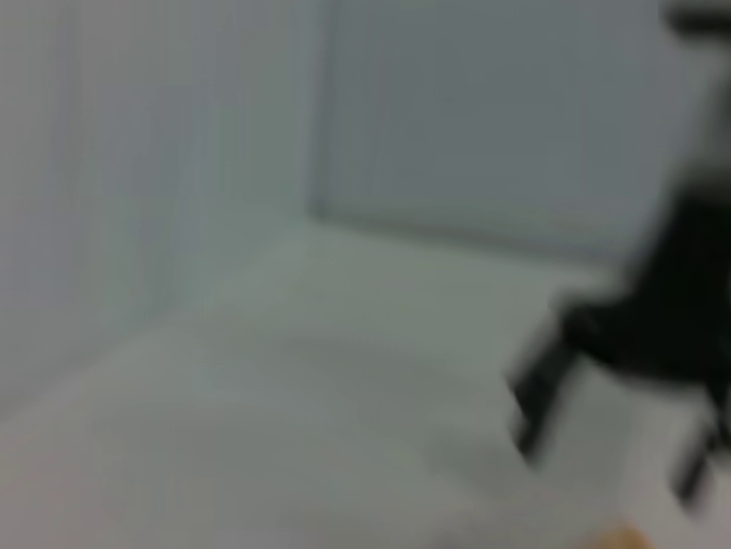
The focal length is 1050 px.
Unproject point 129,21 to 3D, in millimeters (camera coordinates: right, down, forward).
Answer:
(-155, -166, 690)

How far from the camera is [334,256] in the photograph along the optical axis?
88.9cm

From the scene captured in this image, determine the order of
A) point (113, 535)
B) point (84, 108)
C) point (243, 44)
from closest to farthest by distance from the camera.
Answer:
1. point (113, 535)
2. point (84, 108)
3. point (243, 44)

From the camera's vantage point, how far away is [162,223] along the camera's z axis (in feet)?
2.575

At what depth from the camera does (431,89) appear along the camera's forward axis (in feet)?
3.245

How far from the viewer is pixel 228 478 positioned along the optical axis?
56.1 centimetres

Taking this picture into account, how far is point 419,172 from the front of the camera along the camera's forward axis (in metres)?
1.019

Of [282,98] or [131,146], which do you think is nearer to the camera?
[131,146]

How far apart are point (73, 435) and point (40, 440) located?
0.059ft

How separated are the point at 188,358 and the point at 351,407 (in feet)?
0.391

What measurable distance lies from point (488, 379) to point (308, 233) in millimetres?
296

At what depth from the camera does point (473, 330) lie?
764 mm

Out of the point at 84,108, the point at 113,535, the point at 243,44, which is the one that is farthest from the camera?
the point at 243,44

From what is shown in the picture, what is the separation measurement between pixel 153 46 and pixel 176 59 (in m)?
0.033

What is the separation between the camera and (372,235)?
3.135ft

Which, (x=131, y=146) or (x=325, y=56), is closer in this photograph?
(x=131, y=146)

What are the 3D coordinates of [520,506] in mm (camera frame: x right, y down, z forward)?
(81, 122, 559)

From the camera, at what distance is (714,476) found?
60.2 cm

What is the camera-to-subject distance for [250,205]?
0.920m

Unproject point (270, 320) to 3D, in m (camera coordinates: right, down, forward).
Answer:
(-0.068, 0.033, 0.754)

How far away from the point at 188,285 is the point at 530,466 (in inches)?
13.30

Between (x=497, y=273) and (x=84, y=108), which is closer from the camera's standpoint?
(x=84, y=108)

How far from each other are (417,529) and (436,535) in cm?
1.0
